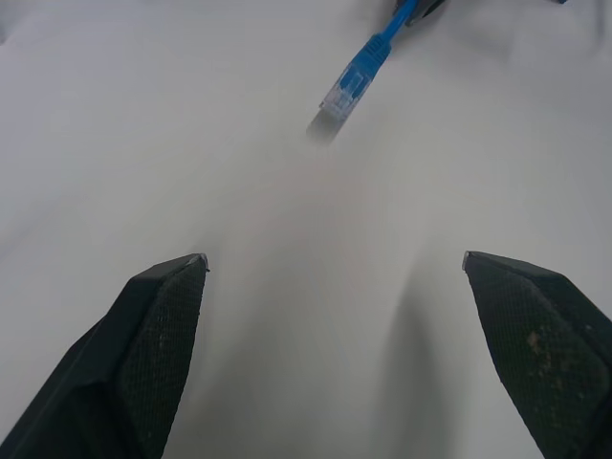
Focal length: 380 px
Of the spot at pixel column 178, row 353 and the spot at pixel column 298, row 354, the lower depth value goes to the spot at pixel column 178, row 353.
Of the two, the spot at pixel column 560, row 435 and the spot at pixel column 295, row 402, the farther is the spot at pixel column 295, row 402.
The distance from the camera to the spot at pixel column 483, row 255 comes out to 10 centimeters.
